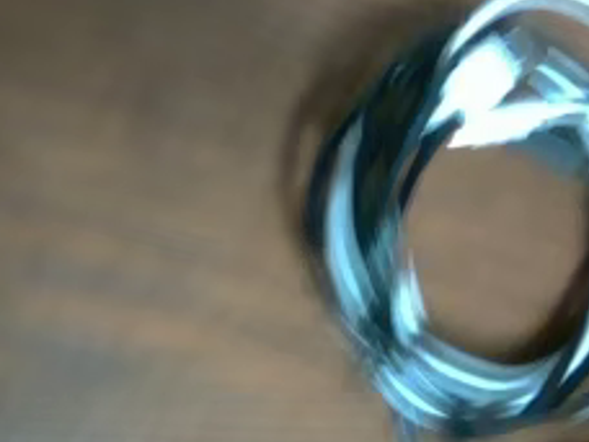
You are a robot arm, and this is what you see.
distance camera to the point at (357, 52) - 25cm.
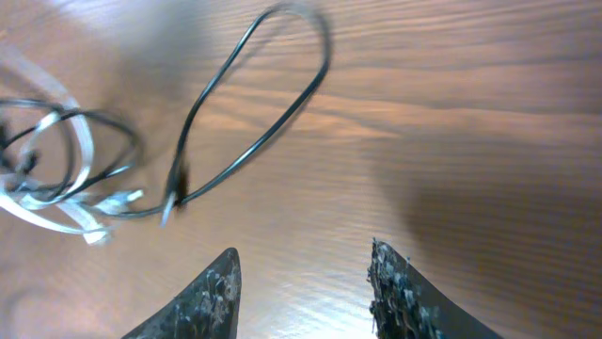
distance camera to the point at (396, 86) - 19cm.
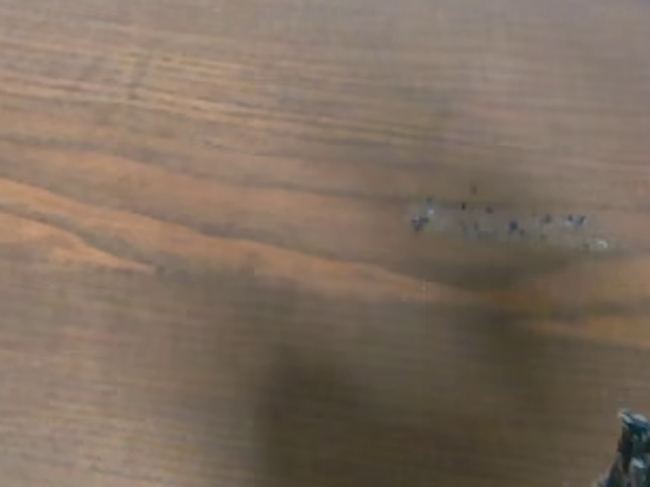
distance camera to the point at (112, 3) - 33cm.
